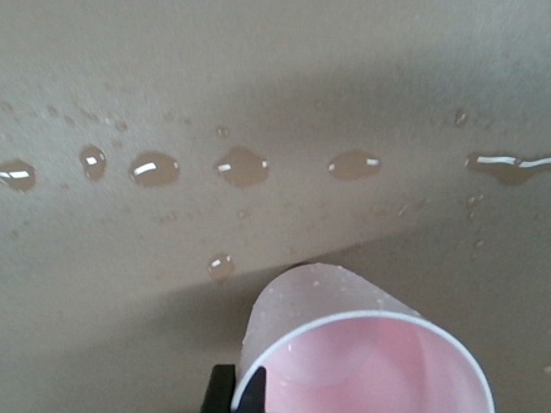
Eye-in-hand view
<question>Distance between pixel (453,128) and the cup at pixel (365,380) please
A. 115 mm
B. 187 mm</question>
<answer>A</answer>
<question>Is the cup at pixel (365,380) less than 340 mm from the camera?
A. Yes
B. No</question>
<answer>A</answer>
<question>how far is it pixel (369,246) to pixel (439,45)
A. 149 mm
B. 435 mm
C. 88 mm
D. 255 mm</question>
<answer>C</answer>
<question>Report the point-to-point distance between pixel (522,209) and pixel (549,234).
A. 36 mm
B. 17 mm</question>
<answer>B</answer>
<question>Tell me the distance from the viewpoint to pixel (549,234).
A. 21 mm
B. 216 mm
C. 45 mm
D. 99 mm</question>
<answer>B</answer>
